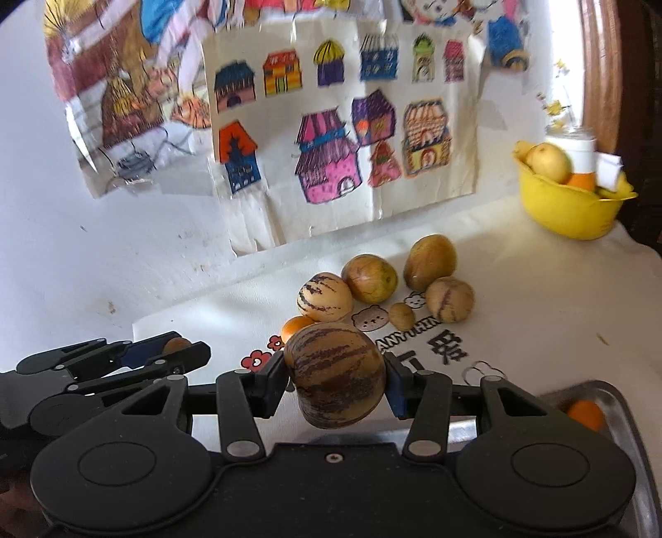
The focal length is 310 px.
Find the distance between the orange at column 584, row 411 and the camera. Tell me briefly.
Around 6.8 inches.

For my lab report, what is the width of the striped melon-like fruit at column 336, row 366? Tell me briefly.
Approximately 1.4 inches.

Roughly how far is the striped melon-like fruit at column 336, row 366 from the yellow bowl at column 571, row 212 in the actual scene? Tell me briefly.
16.0 inches or so.

